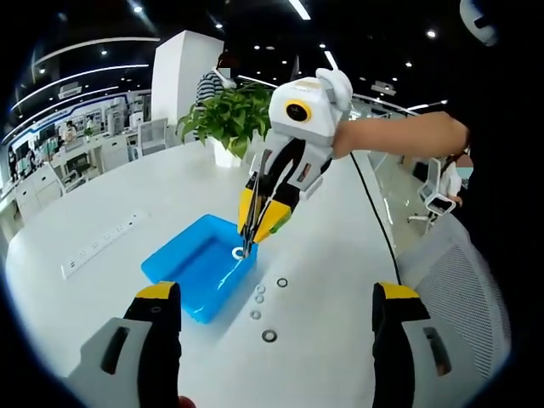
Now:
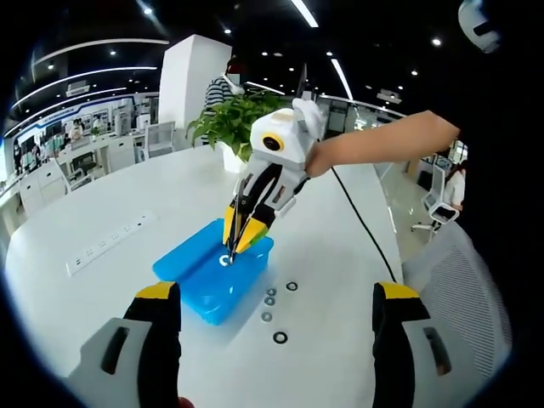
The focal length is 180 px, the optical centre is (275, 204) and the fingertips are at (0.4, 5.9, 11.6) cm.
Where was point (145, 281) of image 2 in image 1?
[138, 282]
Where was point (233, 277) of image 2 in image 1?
[222, 274]
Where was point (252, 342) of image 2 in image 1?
[242, 340]
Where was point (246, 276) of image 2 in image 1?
[235, 273]
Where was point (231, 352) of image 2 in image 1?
[222, 351]
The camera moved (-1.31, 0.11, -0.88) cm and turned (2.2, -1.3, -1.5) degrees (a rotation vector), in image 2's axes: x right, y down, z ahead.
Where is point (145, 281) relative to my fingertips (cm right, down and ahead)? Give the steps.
Same point in image 1: (138, 282)
Lens distortion: too large to triangulate
Depth by eye ≈ 22.2 cm
Right of the camera ≈ -21.8 cm
Down from the camera ≈ 13.0 cm
From the fingertips = (right, down, depth) - fingertips = (-21.8, 13.0, 22.2) - (0.4, 5.9, 11.6) = (-22.2, 7.1, 10.6) cm
Between the fingers? no
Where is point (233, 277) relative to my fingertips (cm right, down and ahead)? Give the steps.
Same point in image 1: (222, 274)
Lens distortion: small
Without the rotation = (222, 274) rotated by (-2.2, 1.3, 1.5) degrees = (224, 280)
Parallax in x = 224 - 233 = -9 px, too small to triangulate
Depth by eye ≈ 27.1 cm
Right of the camera ≈ -6.9 cm
Down from the camera ≈ 12.0 cm
From the fingertips = (right, down, depth) - fingertips = (-6.9, 12.0, 27.1) - (0.4, 5.9, 11.6) = (-7.3, 6.1, 15.5) cm
Between the fingers? no
